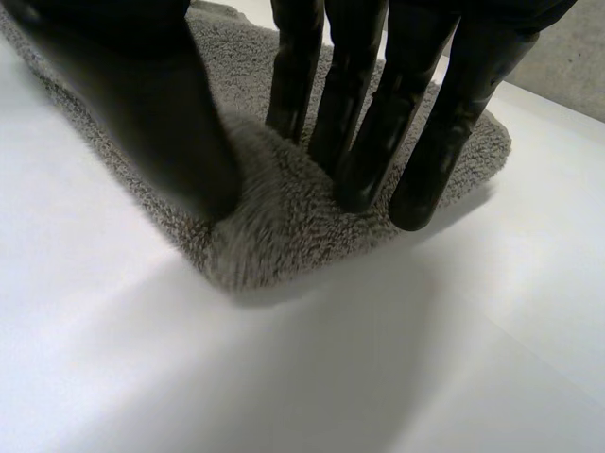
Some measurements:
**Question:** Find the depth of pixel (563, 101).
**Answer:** 54.1 centimeters

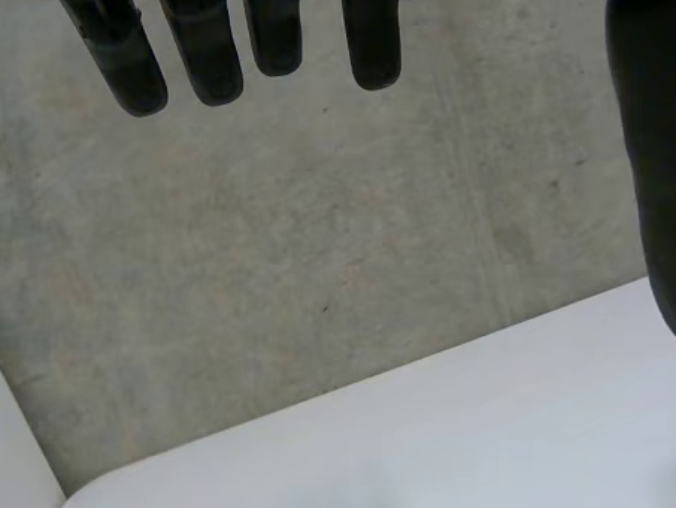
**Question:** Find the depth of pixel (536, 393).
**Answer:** 55.2 centimeters

